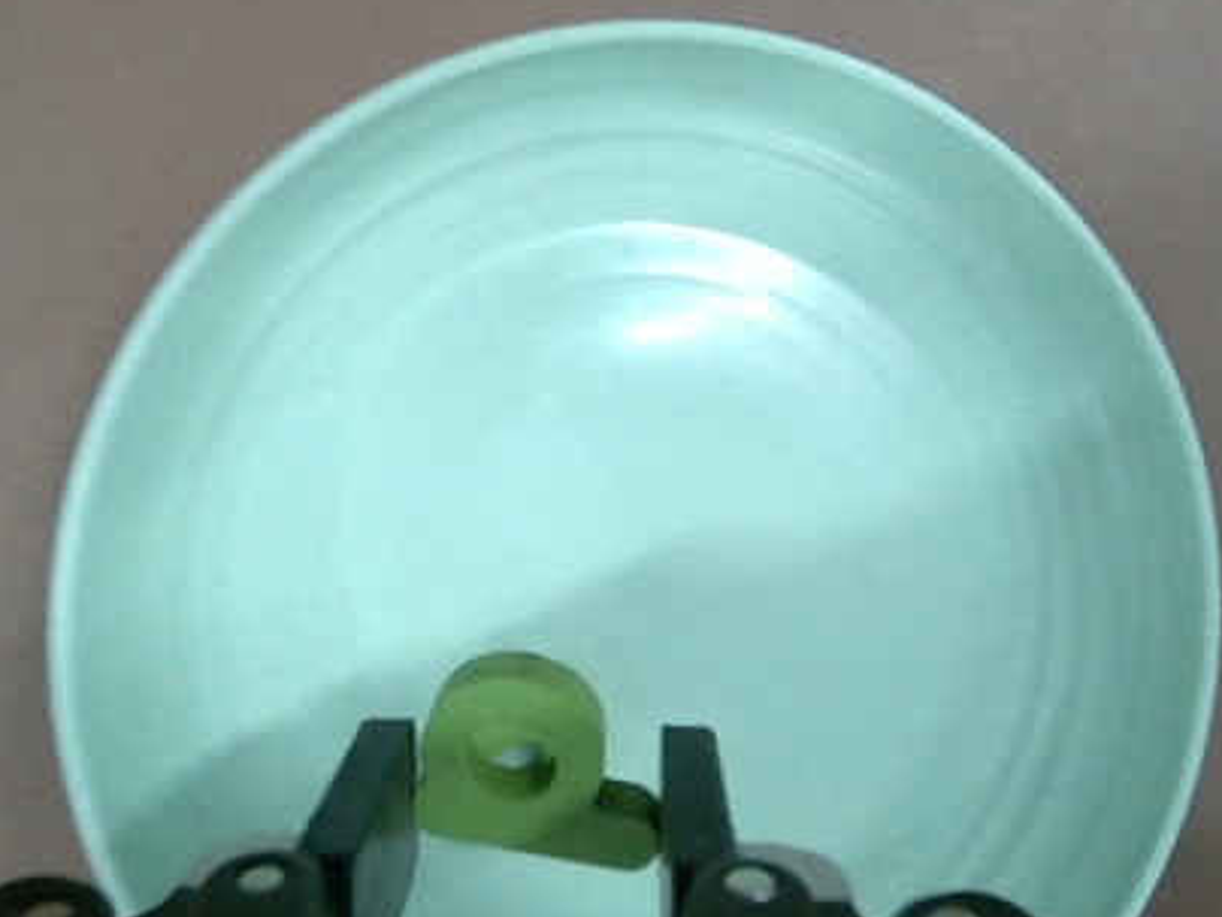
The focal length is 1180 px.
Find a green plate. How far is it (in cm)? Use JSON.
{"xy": [663, 355], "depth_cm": 21.6}
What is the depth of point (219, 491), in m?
0.195
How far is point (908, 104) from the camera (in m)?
0.206
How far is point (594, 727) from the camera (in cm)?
14.9
